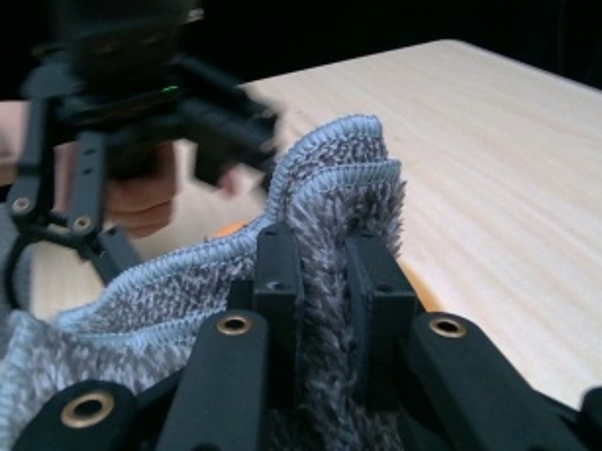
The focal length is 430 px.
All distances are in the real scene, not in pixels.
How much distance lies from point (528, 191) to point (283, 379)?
13.51 inches

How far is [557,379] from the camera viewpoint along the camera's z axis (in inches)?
9.07

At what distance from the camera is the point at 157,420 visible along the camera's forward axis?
0.06m

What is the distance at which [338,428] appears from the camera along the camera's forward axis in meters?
0.08

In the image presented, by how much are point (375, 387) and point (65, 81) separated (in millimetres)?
177

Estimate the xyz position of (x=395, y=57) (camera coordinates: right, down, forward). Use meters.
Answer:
(0.132, -0.237, 0.610)

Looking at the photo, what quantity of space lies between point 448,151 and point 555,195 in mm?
98

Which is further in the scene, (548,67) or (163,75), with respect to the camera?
(548,67)

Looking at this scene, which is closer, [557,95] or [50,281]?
[50,281]

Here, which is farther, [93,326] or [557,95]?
[557,95]

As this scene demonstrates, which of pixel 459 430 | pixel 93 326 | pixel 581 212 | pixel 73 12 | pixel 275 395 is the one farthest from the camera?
pixel 581 212

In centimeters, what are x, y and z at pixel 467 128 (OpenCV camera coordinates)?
(16.9, -9.9, 44.5)

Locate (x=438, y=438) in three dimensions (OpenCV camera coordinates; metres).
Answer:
(0.019, 0.030, 0.062)

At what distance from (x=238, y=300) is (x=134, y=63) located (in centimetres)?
14.7

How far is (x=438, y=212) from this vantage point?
13.39 inches

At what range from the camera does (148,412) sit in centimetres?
6.3

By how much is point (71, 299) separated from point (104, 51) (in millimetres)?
180

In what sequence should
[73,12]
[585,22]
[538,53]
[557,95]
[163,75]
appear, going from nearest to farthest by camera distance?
[73,12], [163,75], [557,95], [585,22], [538,53]

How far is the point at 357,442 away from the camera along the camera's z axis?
83 millimetres

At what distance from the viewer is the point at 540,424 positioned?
0.166ft

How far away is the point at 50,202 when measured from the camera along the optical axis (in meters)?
0.15

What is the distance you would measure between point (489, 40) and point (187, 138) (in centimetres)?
145.4

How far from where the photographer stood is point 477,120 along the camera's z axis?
0.46m
